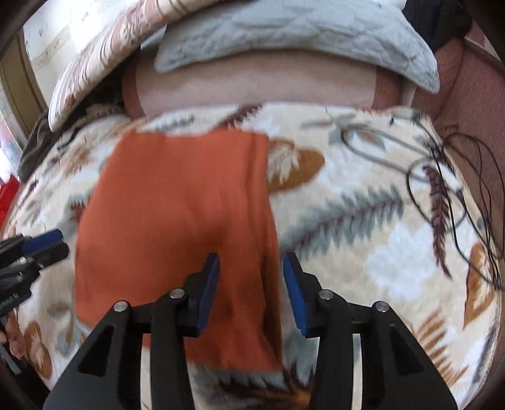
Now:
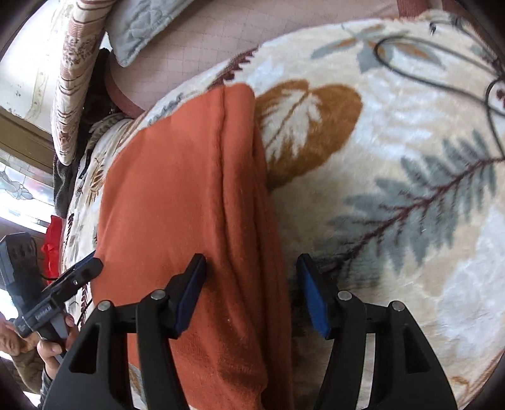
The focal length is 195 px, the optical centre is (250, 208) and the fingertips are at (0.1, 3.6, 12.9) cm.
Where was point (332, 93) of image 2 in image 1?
[308, 153]
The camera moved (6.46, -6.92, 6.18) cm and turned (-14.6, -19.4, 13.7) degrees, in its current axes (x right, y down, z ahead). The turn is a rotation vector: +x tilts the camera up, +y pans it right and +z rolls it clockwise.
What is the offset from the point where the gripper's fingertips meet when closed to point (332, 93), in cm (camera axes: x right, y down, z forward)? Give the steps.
Match in image 1: (308, 153)
Lens distortion: too large to triangulate
Depth by eye ≈ 13.9 cm
Right of the camera ≈ 7.2 cm
Down from the camera ≈ -10.1 cm
From the fingertips = (right, down, depth) - fingertips = (7.2, -10.1, 13.9) - (0.1, 3.6, 12.9) = (7.1, -13.7, 1.0) cm
Between the fingers? no
